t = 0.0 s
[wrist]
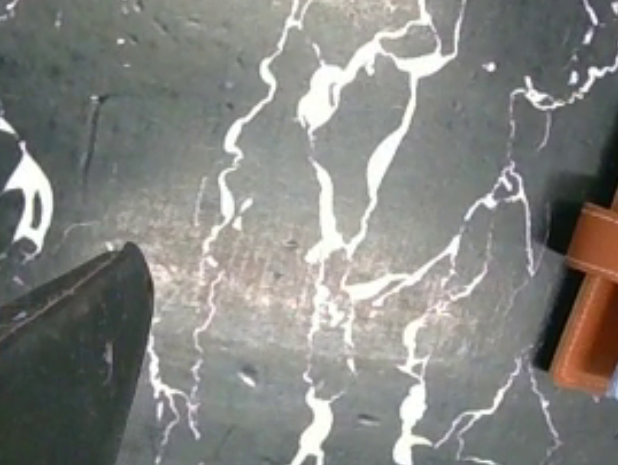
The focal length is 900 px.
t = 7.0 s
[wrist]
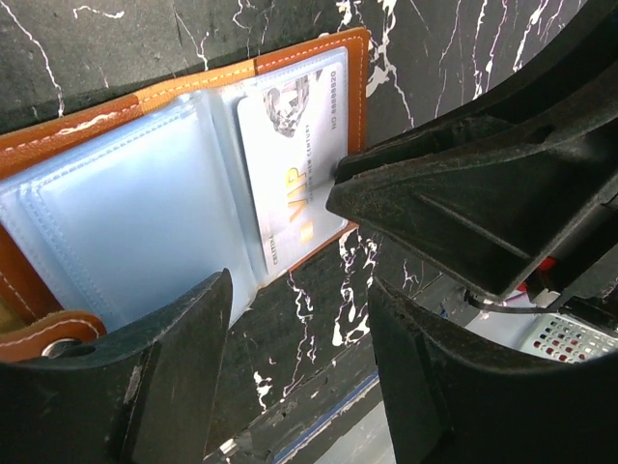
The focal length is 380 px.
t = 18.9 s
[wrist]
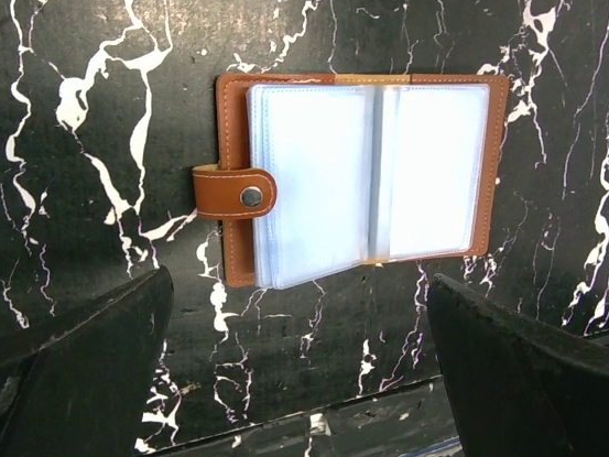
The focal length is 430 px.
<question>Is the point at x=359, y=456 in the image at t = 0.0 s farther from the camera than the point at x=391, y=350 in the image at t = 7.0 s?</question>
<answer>Yes</answer>
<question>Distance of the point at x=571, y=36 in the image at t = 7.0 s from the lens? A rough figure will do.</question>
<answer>14 centimeters</answer>
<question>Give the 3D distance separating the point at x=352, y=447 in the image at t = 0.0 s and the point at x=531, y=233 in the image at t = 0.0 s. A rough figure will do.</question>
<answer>9 centimeters</answer>
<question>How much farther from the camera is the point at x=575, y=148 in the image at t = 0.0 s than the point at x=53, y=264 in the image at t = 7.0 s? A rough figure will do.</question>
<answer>19 centimeters</answer>
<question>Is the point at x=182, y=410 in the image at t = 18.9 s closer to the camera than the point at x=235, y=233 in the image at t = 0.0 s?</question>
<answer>Yes</answer>
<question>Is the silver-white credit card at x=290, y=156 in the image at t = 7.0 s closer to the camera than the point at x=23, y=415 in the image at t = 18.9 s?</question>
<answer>No</answer>
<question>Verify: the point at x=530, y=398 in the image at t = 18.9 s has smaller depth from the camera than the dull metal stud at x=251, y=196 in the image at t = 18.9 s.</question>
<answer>Yes</answer>
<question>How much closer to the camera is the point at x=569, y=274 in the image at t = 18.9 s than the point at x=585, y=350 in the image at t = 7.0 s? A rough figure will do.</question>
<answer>35 centimeters</answer>
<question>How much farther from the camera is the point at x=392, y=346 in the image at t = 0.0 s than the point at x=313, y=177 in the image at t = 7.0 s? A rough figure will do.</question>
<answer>13 centimeters</answer>
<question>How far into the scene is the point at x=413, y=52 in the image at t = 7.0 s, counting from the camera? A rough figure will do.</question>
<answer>19 centimeters</answer>
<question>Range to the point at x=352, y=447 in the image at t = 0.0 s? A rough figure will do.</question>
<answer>31 centimeters</answer>
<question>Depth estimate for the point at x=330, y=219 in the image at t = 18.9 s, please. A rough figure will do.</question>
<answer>22 centimeters</answer>
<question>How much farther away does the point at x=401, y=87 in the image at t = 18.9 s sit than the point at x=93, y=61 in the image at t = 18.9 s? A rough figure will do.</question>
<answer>4 centimeters</answer>
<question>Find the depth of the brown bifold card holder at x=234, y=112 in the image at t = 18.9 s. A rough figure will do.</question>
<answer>19 centimeters</answer>
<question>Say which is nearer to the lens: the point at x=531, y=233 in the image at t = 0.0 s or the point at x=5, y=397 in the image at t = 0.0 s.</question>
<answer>The point at x=5, y=397 in the image at t = 0.0 s</answer>
